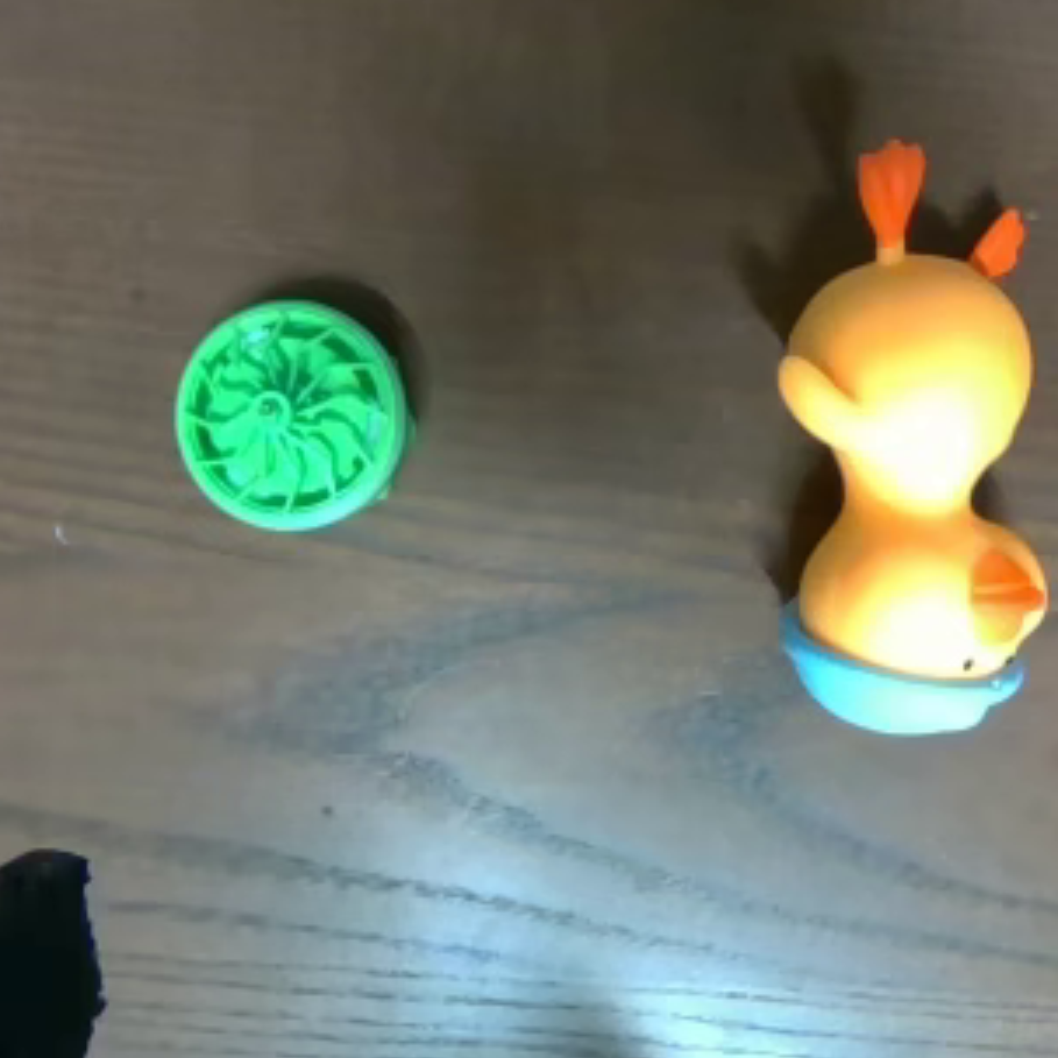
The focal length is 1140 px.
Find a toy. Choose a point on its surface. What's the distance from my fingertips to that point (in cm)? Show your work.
Where the fingertips would meet: pixel (610, 917), depth ≈ 9.5 cm
Toy: pixel (916, 605), depth ≈ 23.2 cm
Forward = object depth - fingertip depth = 23.2 - 9.5 = 13.7 cm
Right of the fingertips ≈ 6.1 cm
Down from the fingertips ≈ -1.5 cm
Total distance = √(forward² + right² + down²) = √(13.7² + 6.1² + (-1.5)²) = 15.1 cm
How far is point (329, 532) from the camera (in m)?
0.281
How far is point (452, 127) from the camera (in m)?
0.281
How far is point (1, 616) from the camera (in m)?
0.280
